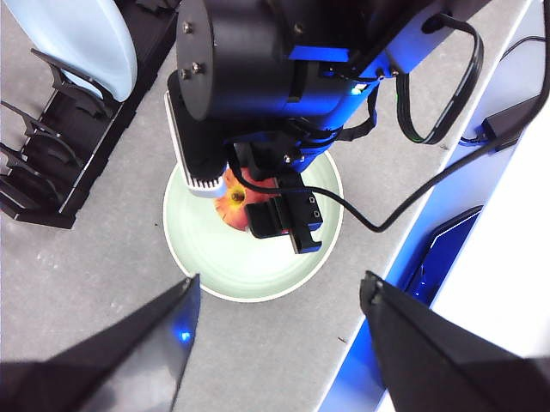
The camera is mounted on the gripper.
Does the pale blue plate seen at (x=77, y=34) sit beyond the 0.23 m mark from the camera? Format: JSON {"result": true}
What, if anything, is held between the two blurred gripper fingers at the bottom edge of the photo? Nothing
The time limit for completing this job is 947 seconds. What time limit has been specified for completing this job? The specified time limit is 947 seconds.
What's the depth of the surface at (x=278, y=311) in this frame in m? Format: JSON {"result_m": 0.411}
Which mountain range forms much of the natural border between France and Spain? The Pyrenees
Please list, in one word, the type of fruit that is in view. Apple
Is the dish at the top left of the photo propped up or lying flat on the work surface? Propped up
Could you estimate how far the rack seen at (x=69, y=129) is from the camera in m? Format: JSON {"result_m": 0.510}
